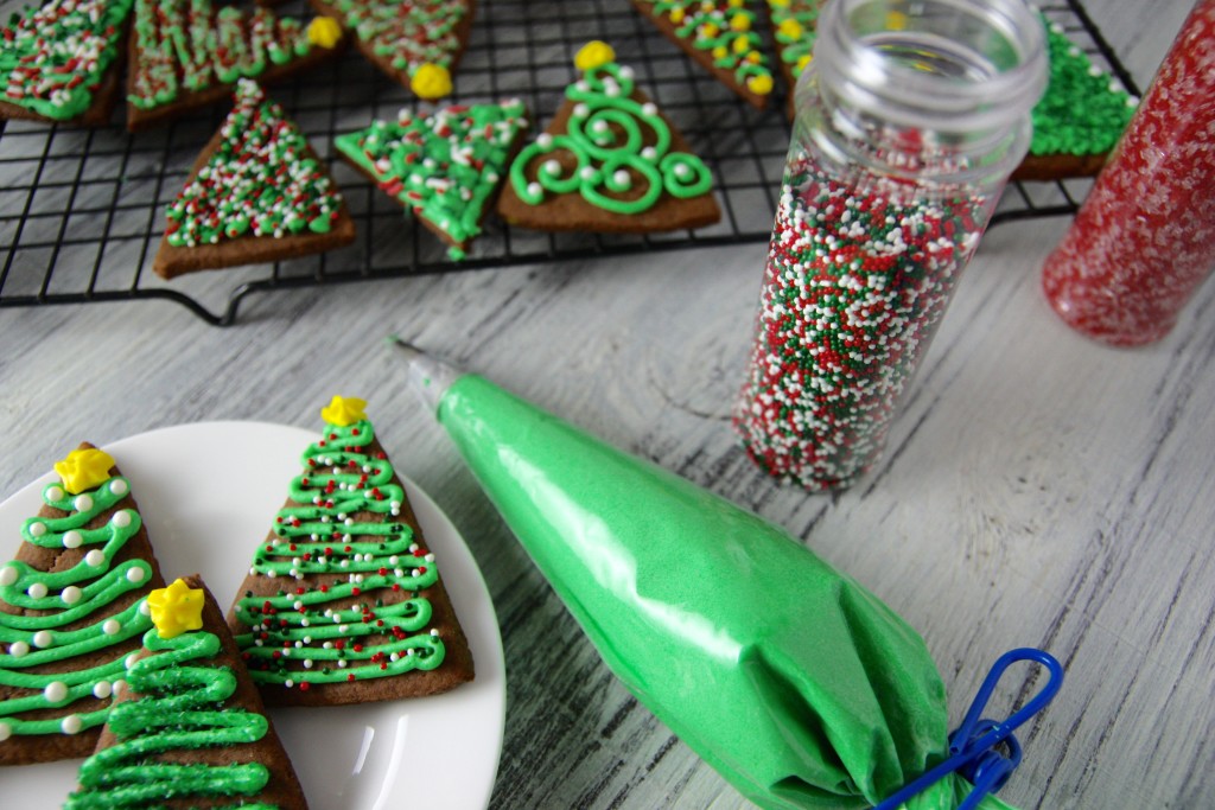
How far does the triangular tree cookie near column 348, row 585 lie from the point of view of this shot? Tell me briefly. Roughly 14.1 inches from the viewpoint.
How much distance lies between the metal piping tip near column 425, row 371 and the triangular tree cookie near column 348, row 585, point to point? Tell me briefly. About 3.0 inches.
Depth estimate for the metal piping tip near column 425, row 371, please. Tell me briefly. Approximately 16.0 inches.
